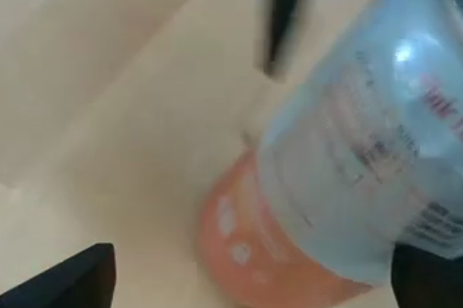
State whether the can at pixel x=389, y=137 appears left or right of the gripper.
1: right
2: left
1
